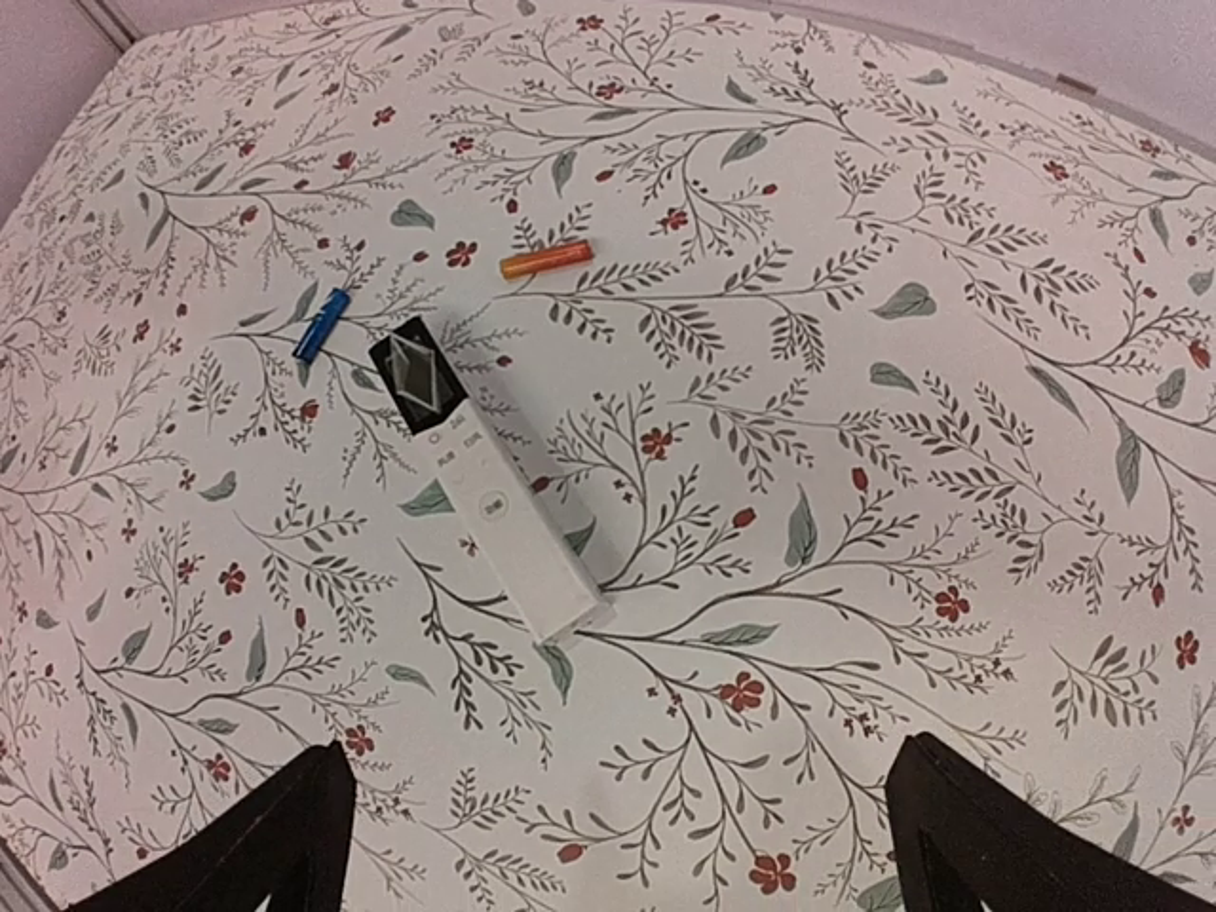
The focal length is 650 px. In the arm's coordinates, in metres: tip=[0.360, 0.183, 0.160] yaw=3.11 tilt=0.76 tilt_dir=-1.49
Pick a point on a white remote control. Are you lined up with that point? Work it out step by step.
White remote control: at (498, 517)
Going straight down, the gripper lands at: (660, 712)
Error right in the picture ≈ -0.057 m
Error up in the picture ≈ 0.075 m
Picture right, in the arm's axes = (cos(yaw), sin(yaw)) = (cos(3.11), sin(3.11)) = (-1.000, 0.032)
Picture up, in the arm's axes = (-sin(yaw), cos(yaw)) = (-0.032, -1.000)
Move = error right * picture right + error up * picture up = -0.057 * (-1.000, 0.032) + 0.075 * (-0.032, -1.000) = (0.055, -0.077) m
New position = tip + move = (0.360, 0.183) + (0.055, -0.077) = (0.415, 0.106) m
Distance to move = sqrt(0.055^2 + (-0.077)^2) = 0.095 m
Lined up (within 0.02 m)? 0.095 >= 0.02, so no
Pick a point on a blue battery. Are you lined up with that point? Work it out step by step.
Blue battery: at (320, 323)
Going straight down, the gripper lands at: (660, 712)
Error right in the picture ≈ -0.165 m
Error up in the picture ≈ 0.184 m
Picture right, in the arm's axes = (cos(yaw), sin(yaw)) = (cos(3.11), sin(3.11)) = (-1.000, 0.032)
Picture up, in the arm's axes = (-sin(yaw), cos(yaw)) = (-0.032, -1.000)
Move = error right * picture right + error up * picture up = -0.165 * (-1.000, 0.032) + 0.184 * (-0.032, -1.000) = (0.159, -0.189) m
New position = tip + move = (0.360, 0.183) + (0.159, -0.189) = (0.519, -0.006) m
Distance to move = sqrt(0.159^2 + (-0.189)^2) = 0.247 m
Lined up (within 0.02 m)? 0.247 >= 0.02, so no
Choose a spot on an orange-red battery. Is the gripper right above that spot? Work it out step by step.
Orange-red battery: at (546, 261)
Going straight down, the gripper lands at: (660, 712)
Error right in the picture ≈ -0.044 m
Error up in the picture ≈ 0.200 m
Picture right, in the arm's axes = (cos(yaw), sin(yaw)) = (cos(3.11), sin(3.11)) = (-1.000, 0.032)
Picture up, in the arm's axes = (-sin(yaw), cos(yaw)) = (-0.032, -1.000)
Move = error right * picture right + error up * picture up = -0.044 * (-1.000, 0.032) + 0.200 * (-0.032, -1.000) = (0.038, -0.201) m
New position = tip + move = (0.360, 0.183) + (0.038, -0.201) = (0.398, -0.018) m
Distance to move = sqrt(0.038^2 + (-0.201)^2) = 0.205 m
Lined up (within 0.02 m)? 0.205 >= 0.02, so no
